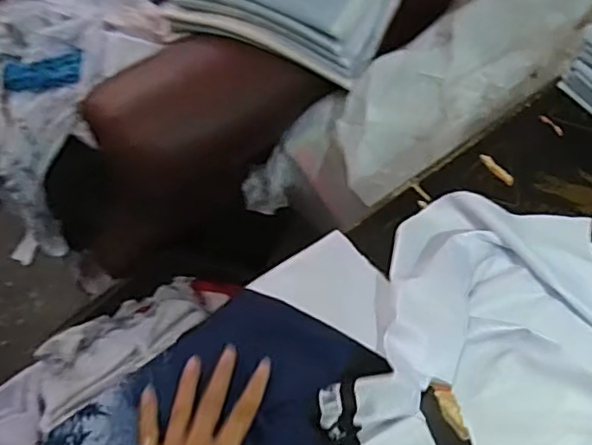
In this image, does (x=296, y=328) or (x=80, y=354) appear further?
(x=80, y=354)

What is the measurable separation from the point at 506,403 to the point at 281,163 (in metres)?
0.56

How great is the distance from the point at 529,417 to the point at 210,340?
319 mm

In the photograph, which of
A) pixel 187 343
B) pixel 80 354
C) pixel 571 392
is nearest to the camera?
pixel 571 392

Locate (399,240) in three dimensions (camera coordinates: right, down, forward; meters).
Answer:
(0.114, 0.020, 0.634)

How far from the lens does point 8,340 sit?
1480mm

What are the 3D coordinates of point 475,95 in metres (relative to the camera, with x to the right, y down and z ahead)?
(0.253, -0.177, 0.810)

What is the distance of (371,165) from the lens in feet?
2.67

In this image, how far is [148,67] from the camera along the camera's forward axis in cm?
91.7

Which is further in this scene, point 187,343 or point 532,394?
point 187,343

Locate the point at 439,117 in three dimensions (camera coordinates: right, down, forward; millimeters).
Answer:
(211, -153, 853)

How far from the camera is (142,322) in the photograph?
1099 millimetres

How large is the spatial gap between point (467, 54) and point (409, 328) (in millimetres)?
464

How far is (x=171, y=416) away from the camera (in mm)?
560

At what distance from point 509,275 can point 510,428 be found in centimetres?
15.8

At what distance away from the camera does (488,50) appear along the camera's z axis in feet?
2.74

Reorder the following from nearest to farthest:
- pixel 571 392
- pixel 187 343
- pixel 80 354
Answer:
pixel 571 392, pixel 187 343, pixel 80 354

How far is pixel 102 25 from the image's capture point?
1.07m

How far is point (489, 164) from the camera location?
68.3cm

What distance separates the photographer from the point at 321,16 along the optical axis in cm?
81.0

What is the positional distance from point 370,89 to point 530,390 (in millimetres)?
465

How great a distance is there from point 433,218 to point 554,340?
0.18 m
